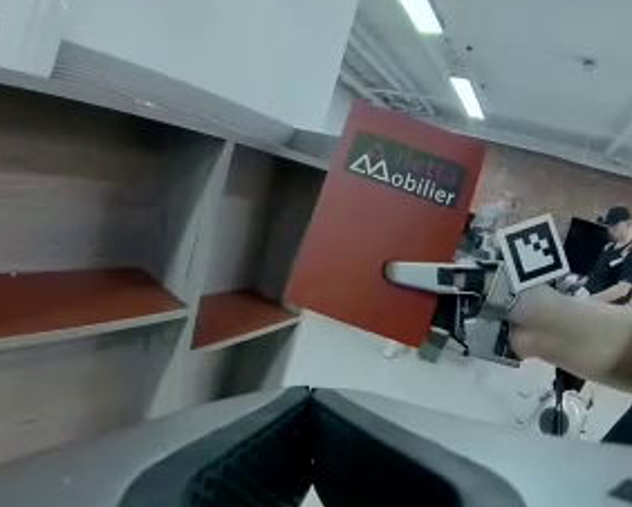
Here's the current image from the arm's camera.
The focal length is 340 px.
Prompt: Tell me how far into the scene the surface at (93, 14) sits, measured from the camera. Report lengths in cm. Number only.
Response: 27.8

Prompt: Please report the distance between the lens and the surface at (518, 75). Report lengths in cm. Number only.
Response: 298.0

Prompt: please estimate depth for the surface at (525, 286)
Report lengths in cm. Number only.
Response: 31.0

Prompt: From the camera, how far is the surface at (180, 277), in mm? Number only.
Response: 404

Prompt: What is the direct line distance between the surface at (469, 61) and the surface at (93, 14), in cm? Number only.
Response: 387.4

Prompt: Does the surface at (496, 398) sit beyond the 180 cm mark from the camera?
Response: yep

